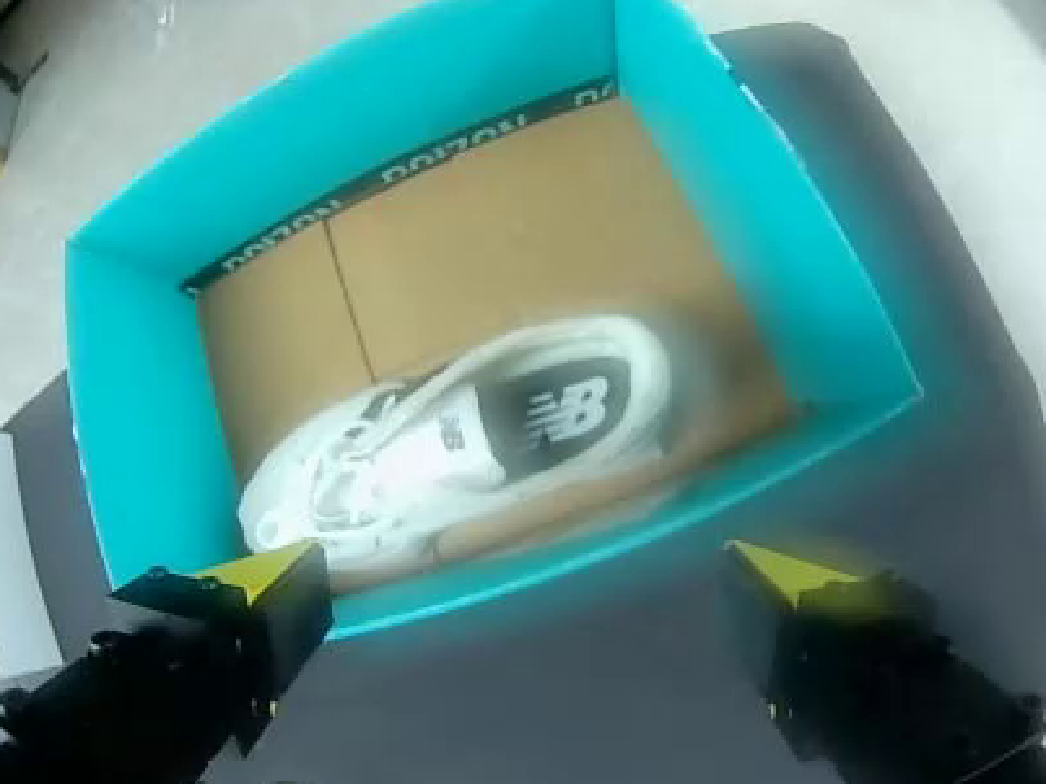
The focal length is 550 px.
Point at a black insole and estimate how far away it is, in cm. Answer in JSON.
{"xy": [543, 416], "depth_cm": 27.9}
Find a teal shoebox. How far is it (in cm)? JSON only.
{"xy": [574, 27], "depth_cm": 30.0}
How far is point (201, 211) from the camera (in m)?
0.323
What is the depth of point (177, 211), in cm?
30.9
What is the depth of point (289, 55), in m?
1.452
